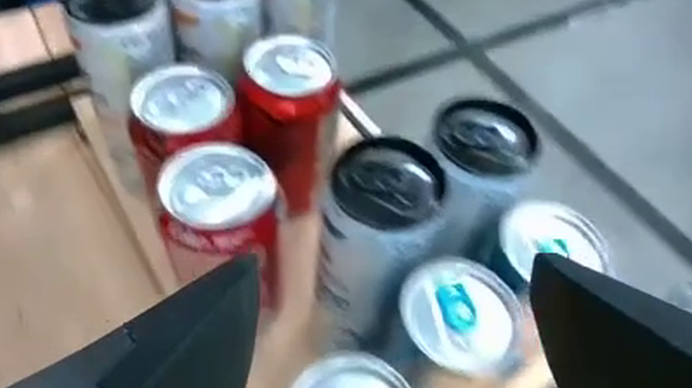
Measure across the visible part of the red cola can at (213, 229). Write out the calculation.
Physical size ≈ 5.7 cm
Opposite edges: (160, 230), (278, 228)
Size in the image = √((278 − 160)² + (230 − 228)²) = 118 px
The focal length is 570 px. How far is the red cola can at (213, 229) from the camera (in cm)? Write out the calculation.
Depth = focal length × physical size / size in the image = 570 × 5.7 / 118 = 27.5 cm
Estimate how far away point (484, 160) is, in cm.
26.7
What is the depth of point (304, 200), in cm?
40.4
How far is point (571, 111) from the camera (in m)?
1.87
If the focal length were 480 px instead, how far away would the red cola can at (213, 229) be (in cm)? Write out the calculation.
Depth = focal length × physical size / size in the image = 480 × 5.7 / 118 = 23.2 cm
